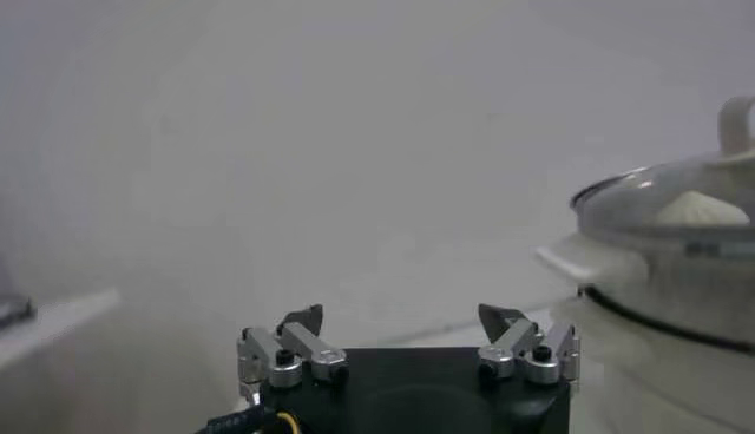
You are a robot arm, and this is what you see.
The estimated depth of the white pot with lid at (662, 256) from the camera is 23.3 cm.
